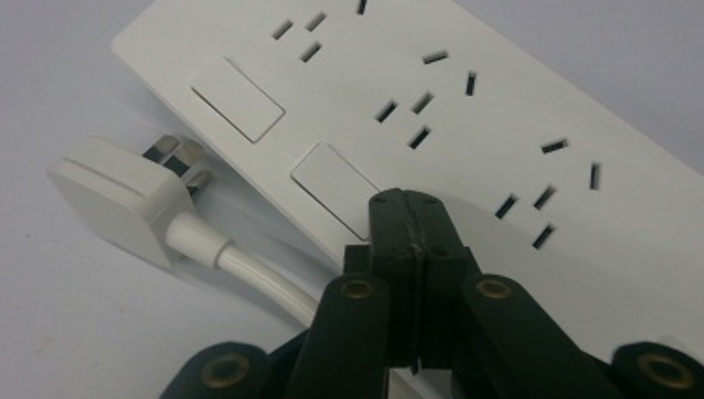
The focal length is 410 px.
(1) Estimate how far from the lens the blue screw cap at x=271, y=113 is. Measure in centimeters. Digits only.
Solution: not in the image
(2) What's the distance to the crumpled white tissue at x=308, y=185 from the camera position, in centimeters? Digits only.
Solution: not in frame
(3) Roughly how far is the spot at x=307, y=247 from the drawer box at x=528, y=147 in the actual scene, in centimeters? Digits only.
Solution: no drawer box in this image
